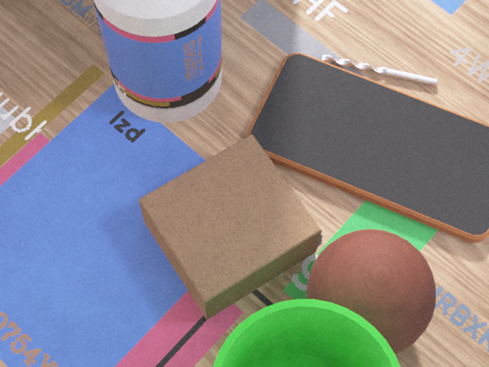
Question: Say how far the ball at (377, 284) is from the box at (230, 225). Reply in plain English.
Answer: roughly 3.2 inches

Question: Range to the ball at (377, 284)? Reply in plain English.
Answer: That's 15.2 inches.

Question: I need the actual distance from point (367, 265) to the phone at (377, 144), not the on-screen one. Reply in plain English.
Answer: It comes to 4.1 inches.

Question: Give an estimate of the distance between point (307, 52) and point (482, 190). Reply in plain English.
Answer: About 5.1 inches, straight-line.

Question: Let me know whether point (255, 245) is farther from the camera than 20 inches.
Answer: no

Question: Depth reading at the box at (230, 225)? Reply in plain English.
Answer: 16.8 inches or so.

